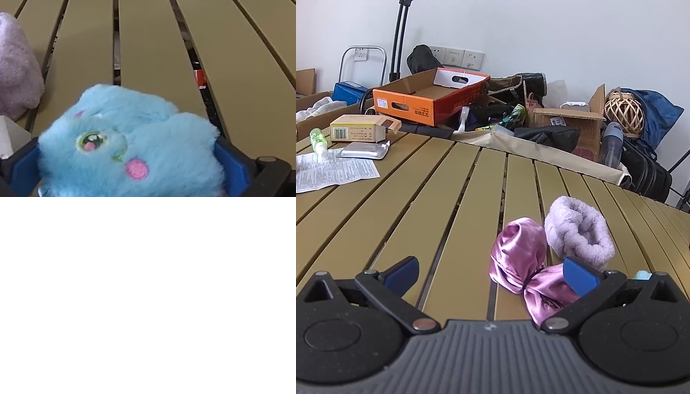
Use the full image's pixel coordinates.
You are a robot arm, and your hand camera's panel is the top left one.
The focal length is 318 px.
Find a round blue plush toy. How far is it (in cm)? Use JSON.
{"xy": [128, 159], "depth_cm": 11.3}
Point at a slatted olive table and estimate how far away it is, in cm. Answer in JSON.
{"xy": [277, 59], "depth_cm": 22.1}
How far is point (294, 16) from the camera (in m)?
0.261
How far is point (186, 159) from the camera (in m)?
0.114
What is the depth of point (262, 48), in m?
0.230
